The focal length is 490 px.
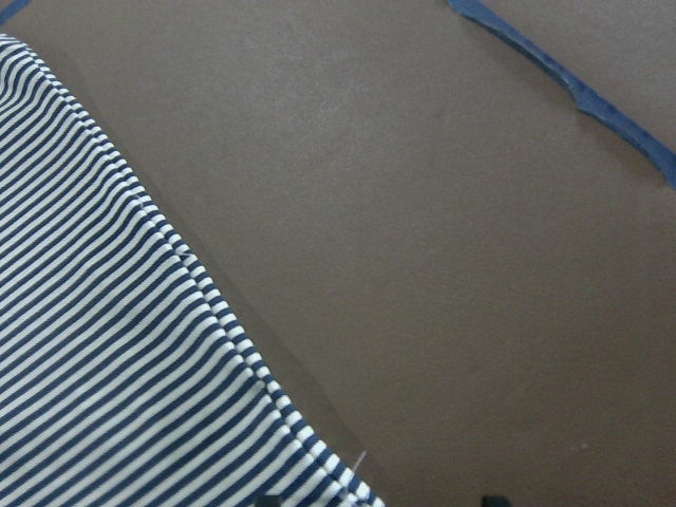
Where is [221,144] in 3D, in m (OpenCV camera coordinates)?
(-0.053, -0.048, 0.218)

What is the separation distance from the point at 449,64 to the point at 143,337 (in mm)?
168

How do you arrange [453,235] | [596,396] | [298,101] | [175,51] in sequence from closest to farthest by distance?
[596,396]
[453,235]
[298,101]
[175,51]

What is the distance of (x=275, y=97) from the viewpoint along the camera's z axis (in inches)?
8.61

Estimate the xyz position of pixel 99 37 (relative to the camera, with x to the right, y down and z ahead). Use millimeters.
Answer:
(-125, -112, 254)

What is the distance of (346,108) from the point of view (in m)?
0.21

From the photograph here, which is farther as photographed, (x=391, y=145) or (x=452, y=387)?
(x=391, y=145)

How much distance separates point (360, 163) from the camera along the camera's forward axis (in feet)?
0.66

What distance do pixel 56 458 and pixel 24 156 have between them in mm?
142

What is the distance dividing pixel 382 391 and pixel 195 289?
0.08 metres

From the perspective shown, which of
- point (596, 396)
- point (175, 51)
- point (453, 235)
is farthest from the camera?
point (175, 51)

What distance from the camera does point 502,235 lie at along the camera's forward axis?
0.18 metres

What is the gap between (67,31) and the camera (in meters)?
0.26

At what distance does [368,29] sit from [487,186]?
0.304ft

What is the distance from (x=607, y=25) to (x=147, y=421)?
236 millimetres

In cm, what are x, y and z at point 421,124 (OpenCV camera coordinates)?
(3.4, -5.2, 19.9)

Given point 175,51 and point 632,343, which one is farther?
point 175,51

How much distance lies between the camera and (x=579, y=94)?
0.19m

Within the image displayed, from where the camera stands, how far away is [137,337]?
19.5 centimetres

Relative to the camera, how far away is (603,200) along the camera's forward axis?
17.4 centimetres

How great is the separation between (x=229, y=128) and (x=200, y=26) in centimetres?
6.3

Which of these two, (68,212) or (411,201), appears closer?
(411,201)

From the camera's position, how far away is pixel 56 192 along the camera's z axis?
0.739 ft
